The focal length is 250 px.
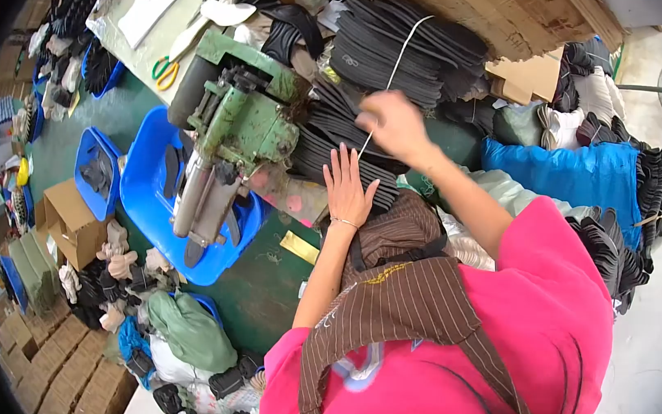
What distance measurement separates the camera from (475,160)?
1.229m

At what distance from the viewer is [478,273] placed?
0.670ft

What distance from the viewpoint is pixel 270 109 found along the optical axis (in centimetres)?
39.4

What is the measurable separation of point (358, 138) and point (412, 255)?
261mm

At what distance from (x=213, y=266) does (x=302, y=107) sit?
0.679 m

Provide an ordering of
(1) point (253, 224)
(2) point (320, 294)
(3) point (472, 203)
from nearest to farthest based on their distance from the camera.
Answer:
(3) point (472, 203)
(2) point (320, 294)
(1) point (253, 224)

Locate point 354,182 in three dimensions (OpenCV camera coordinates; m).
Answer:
(0.046, -0.048, 0.495)

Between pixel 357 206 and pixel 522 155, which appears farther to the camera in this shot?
pixel 522 155

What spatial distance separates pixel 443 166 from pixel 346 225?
21.3cm

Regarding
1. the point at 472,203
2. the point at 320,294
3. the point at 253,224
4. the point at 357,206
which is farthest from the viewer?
the point at 253,224

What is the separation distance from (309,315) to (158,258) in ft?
5.628

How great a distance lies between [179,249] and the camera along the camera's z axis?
0.903 meters

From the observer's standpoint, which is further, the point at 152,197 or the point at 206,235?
the point at 152,197

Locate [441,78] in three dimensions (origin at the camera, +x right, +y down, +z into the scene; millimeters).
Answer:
(228, -273, 439)

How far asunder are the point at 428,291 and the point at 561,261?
14.4 centimetres

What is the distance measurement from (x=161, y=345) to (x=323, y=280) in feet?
7.511

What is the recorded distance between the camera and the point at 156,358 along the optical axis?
1567 millimetres

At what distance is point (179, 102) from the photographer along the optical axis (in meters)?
0.409

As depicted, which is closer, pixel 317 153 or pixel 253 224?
pixel 317 153

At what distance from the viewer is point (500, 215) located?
0.296 m

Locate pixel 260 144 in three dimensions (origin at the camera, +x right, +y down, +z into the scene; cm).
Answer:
(-12.3, -10.8, 41.4)

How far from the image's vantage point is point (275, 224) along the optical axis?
1.478 meters

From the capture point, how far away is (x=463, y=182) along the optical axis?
0.324 metres
